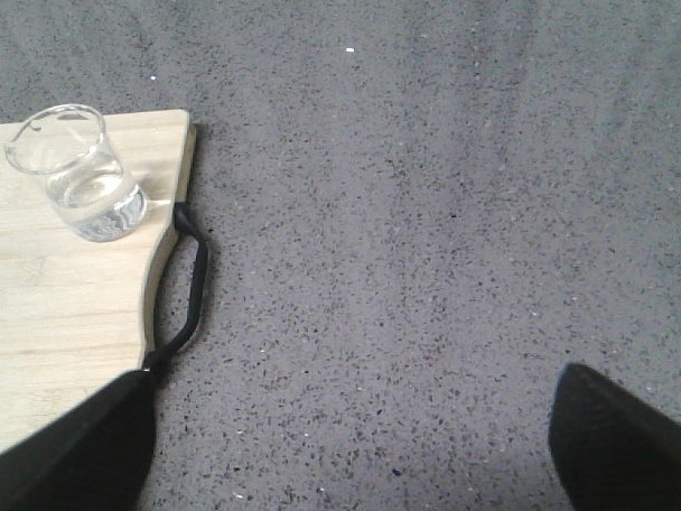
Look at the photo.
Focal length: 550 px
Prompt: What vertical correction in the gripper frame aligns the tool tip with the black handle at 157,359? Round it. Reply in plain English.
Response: You'd move 7 cm down.

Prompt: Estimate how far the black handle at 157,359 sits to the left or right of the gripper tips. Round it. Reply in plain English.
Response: 10 cm to the left, approximately.

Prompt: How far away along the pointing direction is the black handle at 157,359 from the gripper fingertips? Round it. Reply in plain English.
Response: Roughly 14 cm.

